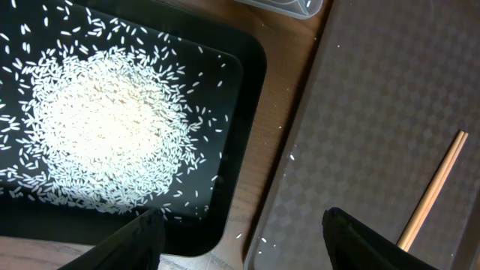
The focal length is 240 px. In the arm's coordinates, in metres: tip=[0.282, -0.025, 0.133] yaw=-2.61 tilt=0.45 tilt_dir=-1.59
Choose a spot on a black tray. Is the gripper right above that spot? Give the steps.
Black tray: pixel (32, 220)
Where the gripper would land: (204, 159)
Gap right in the picture ≈ -0.137 m
Gap up in the picture ≈ -0.044 m
Picture right, in the arm's axes = (cos(yaw), sin(yaw)) = (cos(-2.61), sin(-2.61)) = (-0.862, -0.507)
Picture up, in the arm's axes = (-sin(yaw), cos(yaw)) = (0.507, -0.862)
Move = gap right × picture right + gap up × picture up = -0.137 × (-0.862, -0.507) + (-0.044) × (0.507, -0.862) = (0.096, 0.107) m
Goal = tip + move = (0.282, -0.025) + (0.096, 0.107) = (0.378, 0.082) m
Distance to move = √(0.096² + 0.107²) = 0.144 m
Lined up (within 0.02 m)? 0.144 ≥ 0.02, so no
